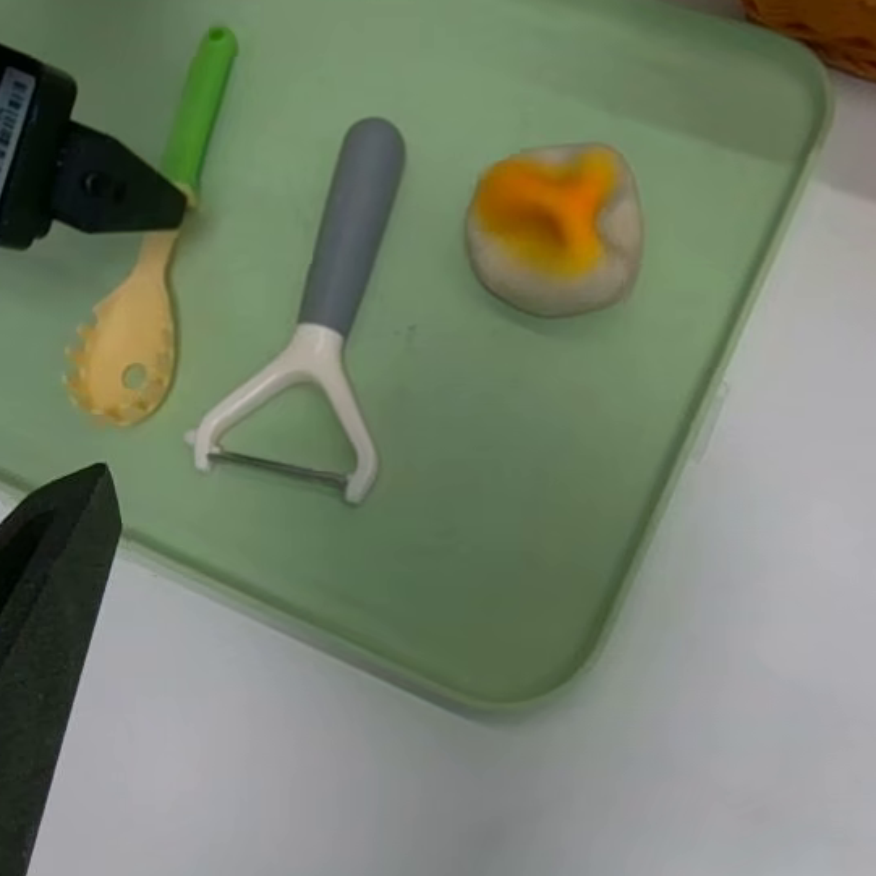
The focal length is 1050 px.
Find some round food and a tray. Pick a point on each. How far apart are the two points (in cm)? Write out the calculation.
Round food: pixel (556, 222), depth ≈ 33.6 cm
Tray: pixel (455, 578), depth ≈ 35.3 cm
Offset in the image plane ≈ 11.9 cm
Depth offset = 35.3 - 33.6 = 1.7 cm
Straight-line distance = sqrt(offset in the image plane^2 + depth offset^2) = sqrt(11.9^2 + 1.7^2) = 12.0 cm
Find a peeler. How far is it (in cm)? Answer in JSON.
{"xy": [369, 161], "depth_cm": 38.0}
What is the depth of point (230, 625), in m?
0.362
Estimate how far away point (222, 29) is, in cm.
42.0
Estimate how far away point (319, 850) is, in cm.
33.6
